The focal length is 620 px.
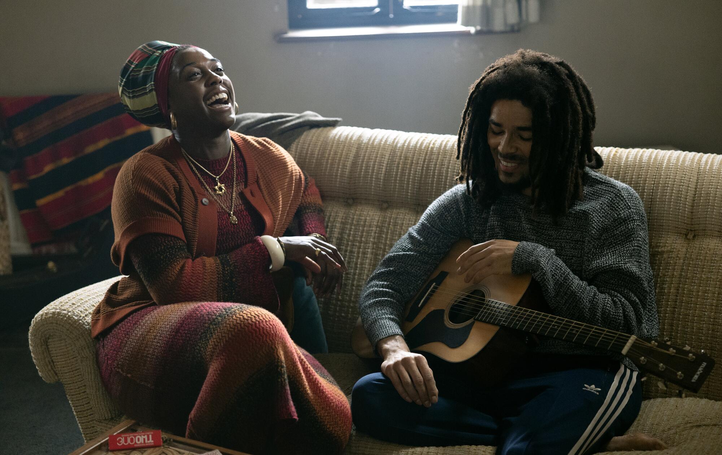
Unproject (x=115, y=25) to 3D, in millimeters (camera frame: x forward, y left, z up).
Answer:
(3080, 1218, 1002)

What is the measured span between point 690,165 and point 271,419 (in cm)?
122

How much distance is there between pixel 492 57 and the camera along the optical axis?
104 inches

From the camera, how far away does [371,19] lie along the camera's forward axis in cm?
287

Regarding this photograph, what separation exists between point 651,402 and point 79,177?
8.54ft

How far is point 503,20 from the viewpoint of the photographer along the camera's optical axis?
2.50 meters

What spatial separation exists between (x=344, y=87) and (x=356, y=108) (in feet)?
0.37

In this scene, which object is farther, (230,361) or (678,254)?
(678,254)

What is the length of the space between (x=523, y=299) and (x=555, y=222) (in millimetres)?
213

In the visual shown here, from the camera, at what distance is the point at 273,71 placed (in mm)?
2957

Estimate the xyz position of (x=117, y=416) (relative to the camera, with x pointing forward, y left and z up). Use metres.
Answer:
(1.47, 0.58, -0.45)

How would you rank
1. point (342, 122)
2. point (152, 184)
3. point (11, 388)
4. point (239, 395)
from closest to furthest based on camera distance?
point (239, 395) < point (152, 184) < point (11, 388) < point (342, 122)

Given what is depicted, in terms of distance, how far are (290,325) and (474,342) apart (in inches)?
19.1

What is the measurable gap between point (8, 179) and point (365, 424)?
242cm

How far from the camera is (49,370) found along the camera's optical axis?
1.46 m

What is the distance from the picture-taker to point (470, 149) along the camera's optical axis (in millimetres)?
1535

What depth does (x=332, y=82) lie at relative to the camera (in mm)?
2891

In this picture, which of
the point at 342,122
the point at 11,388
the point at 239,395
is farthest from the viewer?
the point at 342,122

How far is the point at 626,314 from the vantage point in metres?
1.25

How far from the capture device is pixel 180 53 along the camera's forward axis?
1.48 m

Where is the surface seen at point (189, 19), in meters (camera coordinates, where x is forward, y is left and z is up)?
(3.00, 0.83, 1.01)

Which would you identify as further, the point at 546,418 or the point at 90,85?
the point at 90,85

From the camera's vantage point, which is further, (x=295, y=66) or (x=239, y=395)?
(x=295, y=66)
